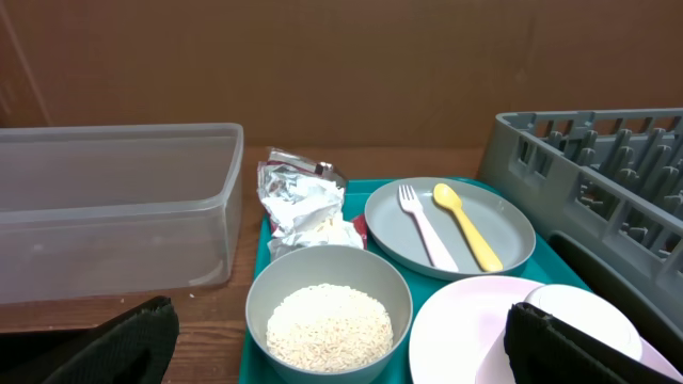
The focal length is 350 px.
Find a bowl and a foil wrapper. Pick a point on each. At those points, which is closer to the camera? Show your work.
Bowl: pixel (333, 265), depth ~ 30.3 cm
Foil wrapper: pixel (300, 192), depth ~ 38.3 cm
Compare the depths: 30.3 < 38.3
Closer to the camera: bowl
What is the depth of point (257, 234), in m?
0.395
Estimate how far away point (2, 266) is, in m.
0.267
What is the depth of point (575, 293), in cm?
23.2
